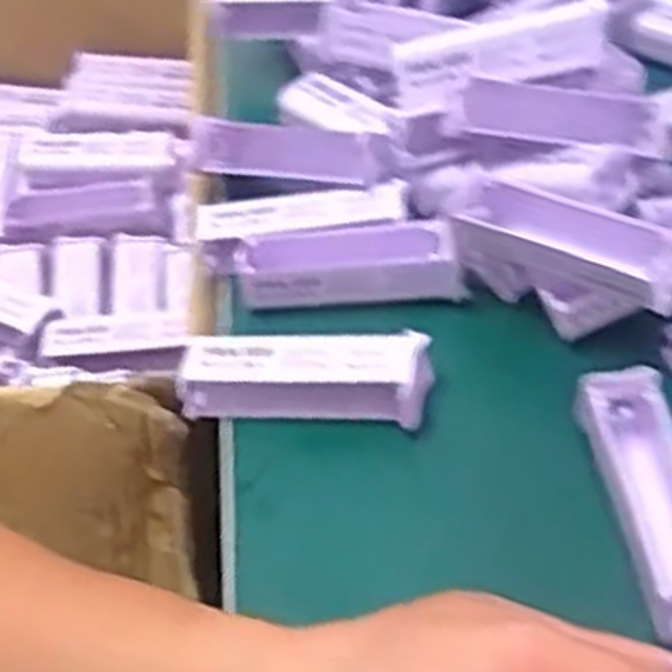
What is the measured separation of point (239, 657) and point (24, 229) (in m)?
0.475

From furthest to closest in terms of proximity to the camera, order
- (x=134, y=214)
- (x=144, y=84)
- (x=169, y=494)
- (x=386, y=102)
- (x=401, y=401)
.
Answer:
(x=144, y=84), (x=134, y=214), (x=386, y=102), (x=169, y=494), (x=401, y=401)

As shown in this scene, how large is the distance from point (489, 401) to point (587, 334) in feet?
0.175

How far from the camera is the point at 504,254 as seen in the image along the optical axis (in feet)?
1.682

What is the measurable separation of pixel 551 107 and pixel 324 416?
0.589 feet

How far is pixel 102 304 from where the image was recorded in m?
0.706

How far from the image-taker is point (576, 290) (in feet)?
1.625

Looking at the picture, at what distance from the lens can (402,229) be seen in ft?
1.774

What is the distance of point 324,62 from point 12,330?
0.245 metres

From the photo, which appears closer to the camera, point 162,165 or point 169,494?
point 169,494

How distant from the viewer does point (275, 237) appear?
549mm

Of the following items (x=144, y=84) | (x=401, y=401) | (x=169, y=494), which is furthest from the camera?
(x=144, y=84)

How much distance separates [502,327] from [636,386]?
0.286 feet

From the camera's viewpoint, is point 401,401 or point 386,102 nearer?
point 401,401

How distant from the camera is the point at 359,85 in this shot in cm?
61.8

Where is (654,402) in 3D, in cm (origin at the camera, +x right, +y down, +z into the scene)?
(12.3, 2.6, 45.7)

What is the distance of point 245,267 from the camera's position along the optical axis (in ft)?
1.747

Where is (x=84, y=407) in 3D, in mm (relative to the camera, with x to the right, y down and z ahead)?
(-112, 32, 521)

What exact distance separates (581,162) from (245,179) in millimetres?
168

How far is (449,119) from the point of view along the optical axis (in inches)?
21.17

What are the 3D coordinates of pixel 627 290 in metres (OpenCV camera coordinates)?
(0.118, -0.018, 0.477)

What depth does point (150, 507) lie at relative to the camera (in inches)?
21.81

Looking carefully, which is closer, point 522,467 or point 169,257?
point 522,467
